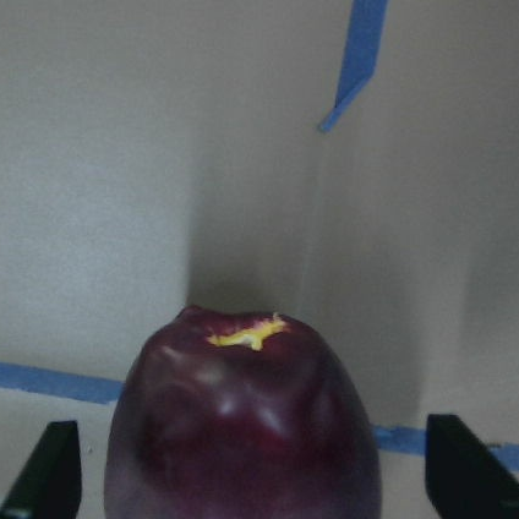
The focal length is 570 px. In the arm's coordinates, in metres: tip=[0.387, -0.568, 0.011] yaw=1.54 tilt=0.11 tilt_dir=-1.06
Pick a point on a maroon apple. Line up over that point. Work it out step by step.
Maroon apple: pixel (241, 420)
Going straight down, the gripper lands at: (248, 430)
Gap right in the picture ~ -0.001 m
Gap up in the picture ~ 0.013 m
Picture right, in the arm's axes = (cos(yaw), sin(yaw)) = (cos(1.54), sin(1.54)) = (0.031, 1.000)
Picture up, in the arm's axes = (-sin(yaw), cos(yaw)) = (-1.000, 0.031)
Move = gap right * picture right + gap up * picture up = -0.001 * (0.031, 1.000) + 0.013 * (-1.000, 0.031) = (-0.013, -0.001) m
Goal = tip + move = (0.387, -0.568) + (-0.013, -0.001) = (0.374, -0.569) m
Distance to move = sqrt((-0.013)**2 + (-0.001)**2) = 0.013 m
Lined up already (within 0.02 m)? 0.013 < 0.02, so yes
